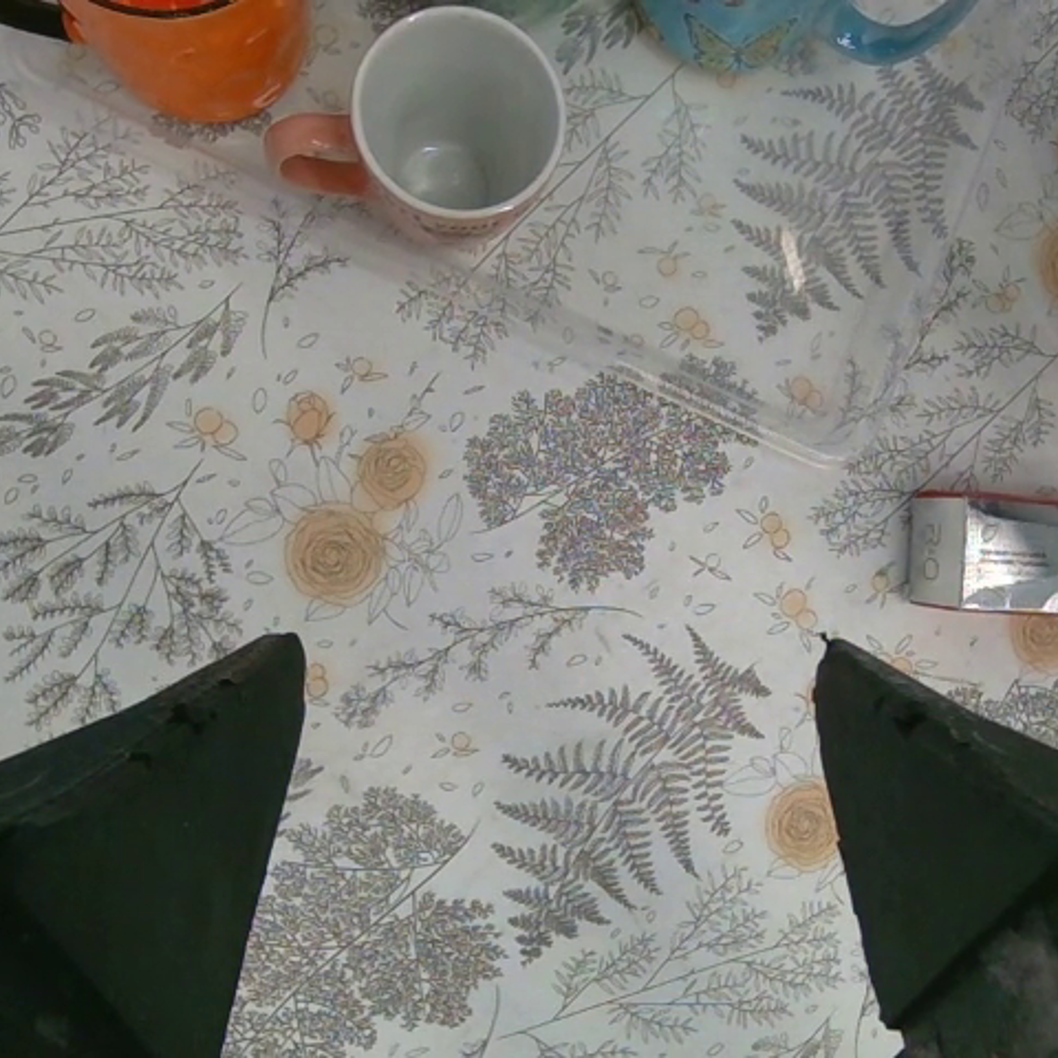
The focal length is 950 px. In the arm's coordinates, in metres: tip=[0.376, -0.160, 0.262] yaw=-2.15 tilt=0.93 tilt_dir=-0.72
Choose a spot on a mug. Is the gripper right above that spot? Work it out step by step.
Mug: pixel (441, 148)
Spot straight below the gripper: (452, 607)
Error right in the image ≈ -0.006 m
Error up in the image ≈ 0.190 m
Image right, in the arm's axes = (cos(yaw), sin(yaw)) = (cos(-2.15), sin(-2.15)) = (-0.547, -0.837)
Image up, in the arm's axes = (-sin(yaw), cos(yaw)) = (0.837, -0.547)
Move = error right × image right + error up × image up = -0.006 × (-0.547, -0.837) + 0.190 × (0.837, -0.547) = (0.162, -0.099) m
Target = tip + move = (0.376, -0.160) + (0.162, -0.099) = (0.538, -0.259) m
Distance to move = √(0.162² + (-0.099)²) = 0.190 m
Lined up (within 0.02 m)? 0.190 ≥ 0.02, so no
